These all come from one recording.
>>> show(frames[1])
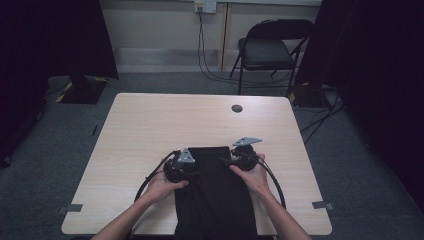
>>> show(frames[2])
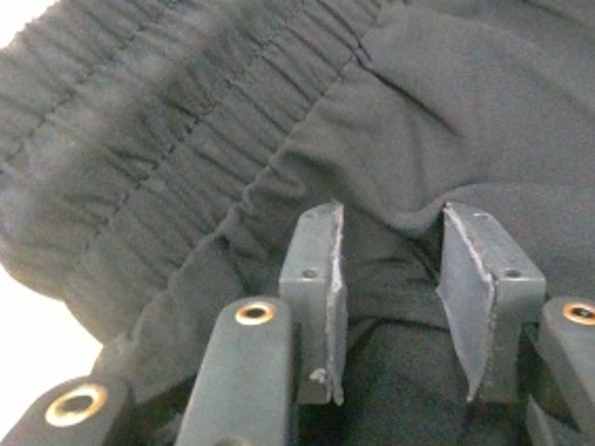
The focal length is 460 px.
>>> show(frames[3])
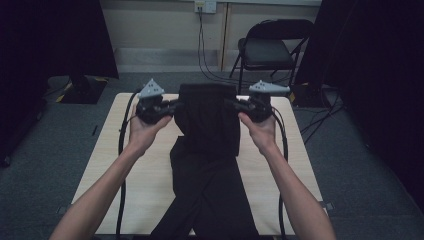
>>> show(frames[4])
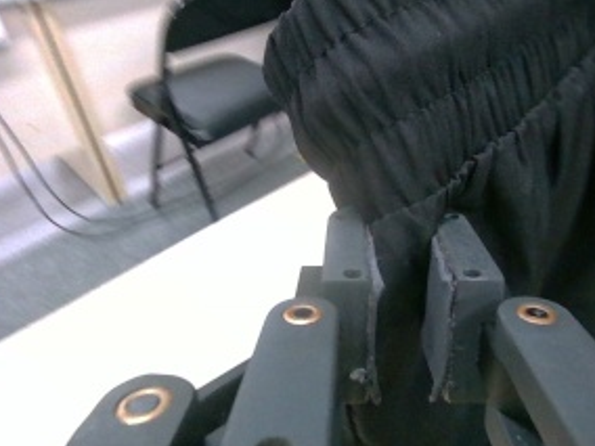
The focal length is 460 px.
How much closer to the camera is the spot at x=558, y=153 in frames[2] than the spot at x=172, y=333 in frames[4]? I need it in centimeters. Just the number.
27.5
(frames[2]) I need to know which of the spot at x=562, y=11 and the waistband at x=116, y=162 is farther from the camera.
spot at x=562, y=11
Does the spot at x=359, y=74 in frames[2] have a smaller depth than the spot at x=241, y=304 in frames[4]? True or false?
True.
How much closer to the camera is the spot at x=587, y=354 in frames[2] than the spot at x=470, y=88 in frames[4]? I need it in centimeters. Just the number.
4.5
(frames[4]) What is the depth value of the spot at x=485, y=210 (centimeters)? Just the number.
11.6
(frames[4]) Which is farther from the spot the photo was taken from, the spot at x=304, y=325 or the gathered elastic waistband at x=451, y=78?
gathered elastic waistband at x=451, y=78
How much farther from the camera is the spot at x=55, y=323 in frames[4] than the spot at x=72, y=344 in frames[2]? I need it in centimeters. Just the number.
31.0
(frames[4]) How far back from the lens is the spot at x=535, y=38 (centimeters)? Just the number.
10.9
